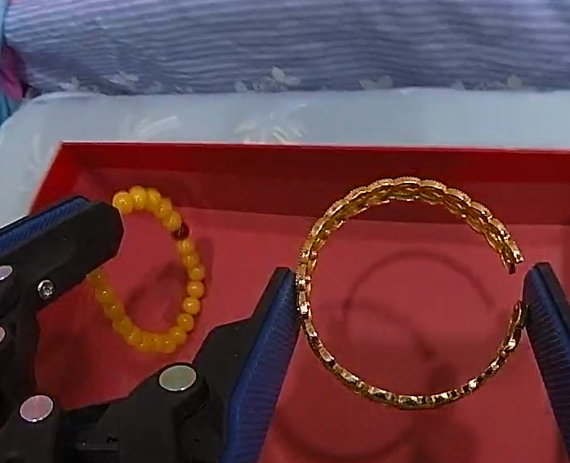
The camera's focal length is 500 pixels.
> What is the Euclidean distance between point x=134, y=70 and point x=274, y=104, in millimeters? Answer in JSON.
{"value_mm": 143}
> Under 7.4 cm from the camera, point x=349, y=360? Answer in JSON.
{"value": false}
